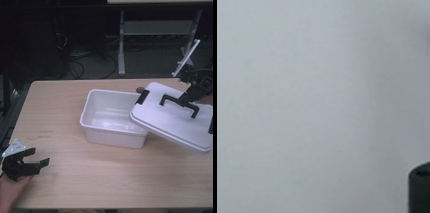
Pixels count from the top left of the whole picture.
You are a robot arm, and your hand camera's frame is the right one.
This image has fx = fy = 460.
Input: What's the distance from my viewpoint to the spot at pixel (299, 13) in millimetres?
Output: 148 millimetres
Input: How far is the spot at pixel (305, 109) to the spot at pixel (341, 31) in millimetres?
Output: 27 millimetres
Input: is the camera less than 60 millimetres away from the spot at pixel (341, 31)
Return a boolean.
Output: false
